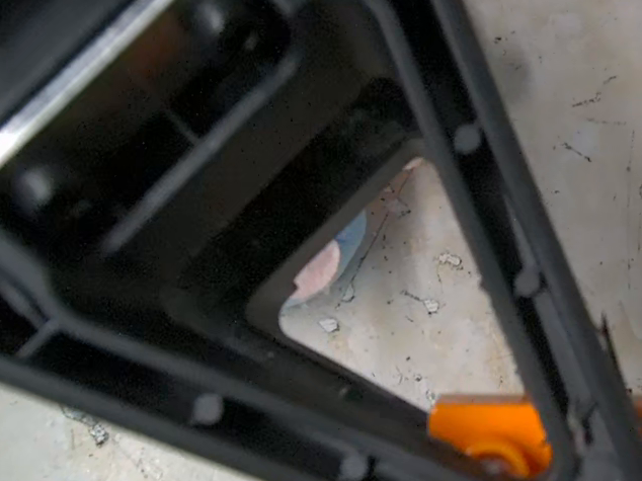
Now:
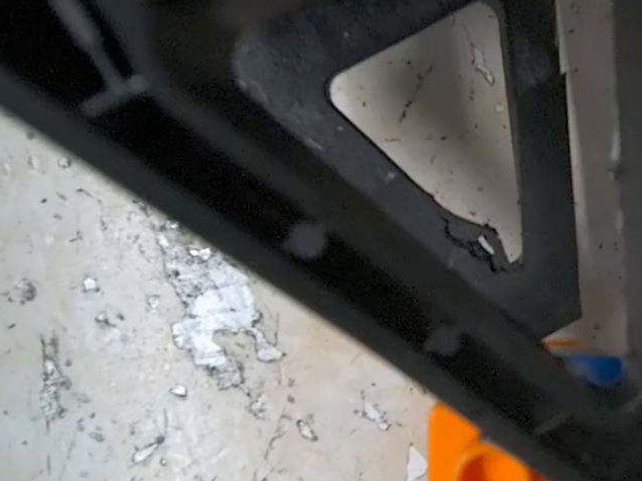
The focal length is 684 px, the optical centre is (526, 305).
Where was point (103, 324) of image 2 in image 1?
out of view
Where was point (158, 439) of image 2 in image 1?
out of view
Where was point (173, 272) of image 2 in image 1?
out of view
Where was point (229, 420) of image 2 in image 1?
out of view
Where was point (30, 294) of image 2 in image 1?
out of view
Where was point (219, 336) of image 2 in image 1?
out of view
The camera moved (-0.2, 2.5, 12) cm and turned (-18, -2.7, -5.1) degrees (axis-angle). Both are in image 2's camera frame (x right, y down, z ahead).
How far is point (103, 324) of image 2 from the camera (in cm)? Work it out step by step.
Same point in image 1: out of view, so can't triangulate
Estimated depth: about 16.7 cm
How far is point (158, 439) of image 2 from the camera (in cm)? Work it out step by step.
Same point in image 1: out of view, so can't triangulate
Estimated depth: about 16.8 cm
